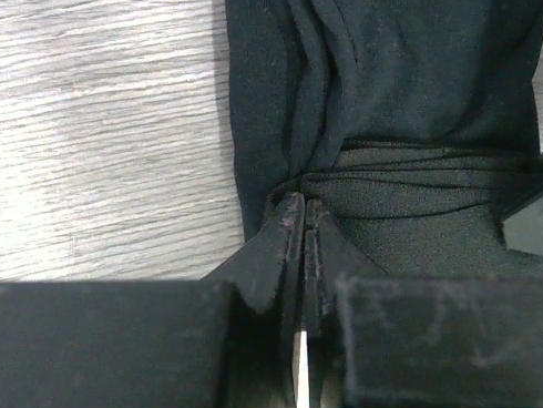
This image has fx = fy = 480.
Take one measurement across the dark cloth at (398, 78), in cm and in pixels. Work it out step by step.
Actual span ≈ 9.6 cm
Edge pixels: (229, 78), (531, 78)
Apparent span = 531 - 229 = 302 px
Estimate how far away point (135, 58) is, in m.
0.138
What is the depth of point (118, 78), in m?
0.138
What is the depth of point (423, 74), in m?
0.145
